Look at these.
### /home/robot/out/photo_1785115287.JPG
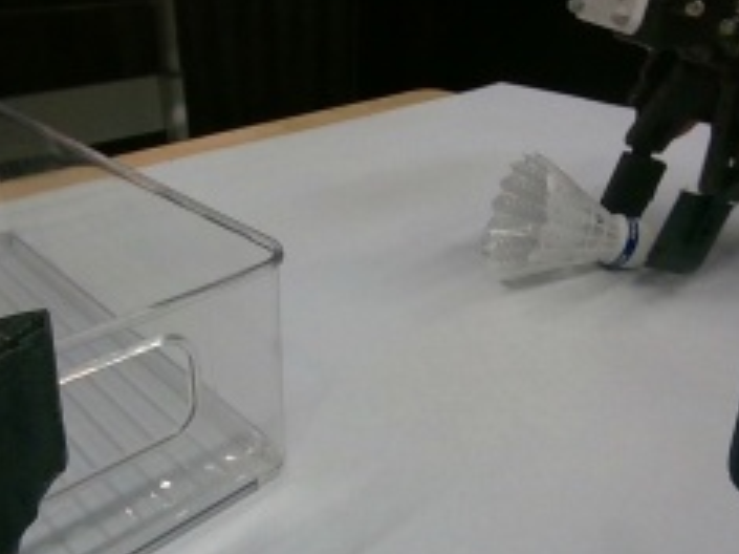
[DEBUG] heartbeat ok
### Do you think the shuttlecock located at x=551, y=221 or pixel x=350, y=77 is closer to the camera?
shuttlecock located at x=551, y=221

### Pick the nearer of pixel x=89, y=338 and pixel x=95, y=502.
pixel x=89, y=338

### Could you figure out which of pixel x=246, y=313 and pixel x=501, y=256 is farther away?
pixel x=501, y=256

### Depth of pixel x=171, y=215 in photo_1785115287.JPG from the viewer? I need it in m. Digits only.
0.222

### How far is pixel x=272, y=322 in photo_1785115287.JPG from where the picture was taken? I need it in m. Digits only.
0.187

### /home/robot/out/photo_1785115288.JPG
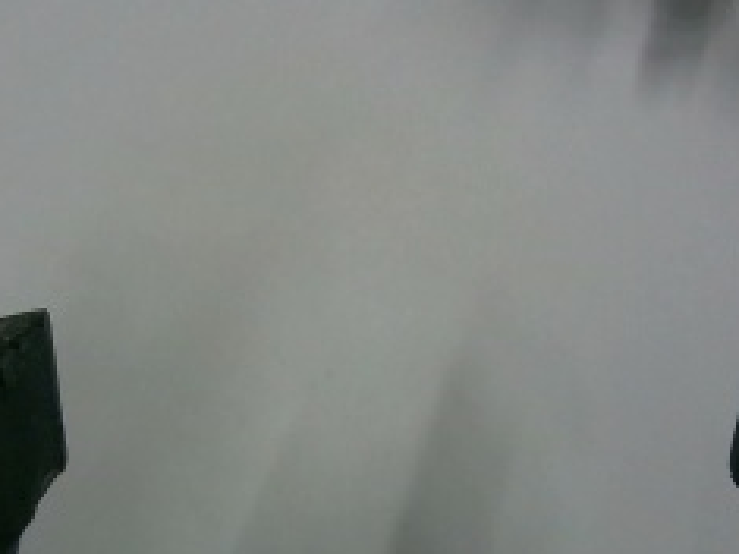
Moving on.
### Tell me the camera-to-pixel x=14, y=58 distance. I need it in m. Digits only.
0.205

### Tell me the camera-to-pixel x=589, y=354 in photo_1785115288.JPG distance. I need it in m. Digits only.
0.181

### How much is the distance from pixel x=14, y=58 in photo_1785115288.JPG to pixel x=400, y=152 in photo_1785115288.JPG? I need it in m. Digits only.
0.121

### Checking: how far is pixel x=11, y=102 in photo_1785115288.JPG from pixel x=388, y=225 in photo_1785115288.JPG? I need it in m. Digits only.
0.115

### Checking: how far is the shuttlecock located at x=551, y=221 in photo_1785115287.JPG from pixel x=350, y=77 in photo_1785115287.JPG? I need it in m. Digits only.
2.041

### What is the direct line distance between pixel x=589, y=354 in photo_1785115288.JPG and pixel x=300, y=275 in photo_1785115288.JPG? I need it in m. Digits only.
0.079

